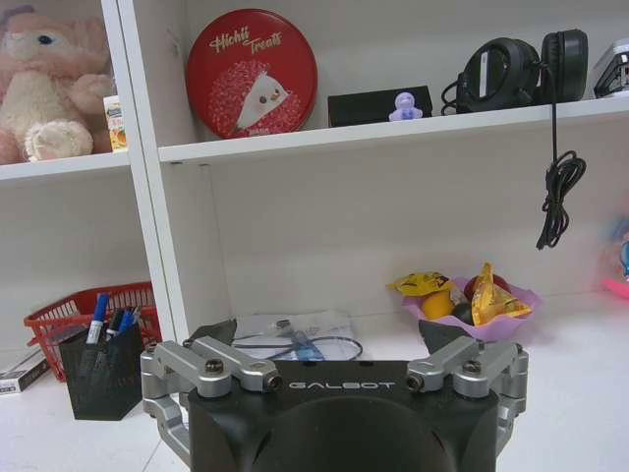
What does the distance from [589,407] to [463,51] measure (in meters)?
0.587

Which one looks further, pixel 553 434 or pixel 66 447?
pixel 66 447

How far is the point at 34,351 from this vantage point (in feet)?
2.331

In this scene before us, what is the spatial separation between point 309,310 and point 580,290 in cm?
54.7

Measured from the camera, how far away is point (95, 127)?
636 millimetres

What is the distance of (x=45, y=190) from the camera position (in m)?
0.730

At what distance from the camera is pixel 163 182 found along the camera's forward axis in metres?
0.501

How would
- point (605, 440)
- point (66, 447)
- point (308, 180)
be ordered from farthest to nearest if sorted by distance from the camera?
1. point (308, 180)
2. point (66, 447)
3. point (605, 440)

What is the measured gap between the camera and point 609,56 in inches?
21.40

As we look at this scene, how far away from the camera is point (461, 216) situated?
29.11 inches

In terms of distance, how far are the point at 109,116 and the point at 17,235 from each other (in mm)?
402

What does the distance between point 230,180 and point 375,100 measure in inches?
11.83

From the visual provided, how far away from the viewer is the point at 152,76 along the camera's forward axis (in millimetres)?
495

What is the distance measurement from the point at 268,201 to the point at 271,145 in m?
0.257

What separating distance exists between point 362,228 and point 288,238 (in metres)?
0.144

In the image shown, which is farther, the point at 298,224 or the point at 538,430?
the point at 298,224

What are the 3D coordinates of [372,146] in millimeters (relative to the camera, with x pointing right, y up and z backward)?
(102, 150, -617)

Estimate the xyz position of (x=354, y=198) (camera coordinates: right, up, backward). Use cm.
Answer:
(8.5, 7.8, -73.4)

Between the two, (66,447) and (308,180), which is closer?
(66,447)

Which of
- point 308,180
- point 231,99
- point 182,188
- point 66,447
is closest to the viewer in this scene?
point 66,447

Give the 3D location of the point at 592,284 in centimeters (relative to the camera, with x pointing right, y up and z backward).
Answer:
(56.8, -9.1, -76.6)

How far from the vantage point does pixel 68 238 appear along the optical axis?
0.747m

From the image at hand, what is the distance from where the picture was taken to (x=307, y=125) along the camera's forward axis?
27.33 inches
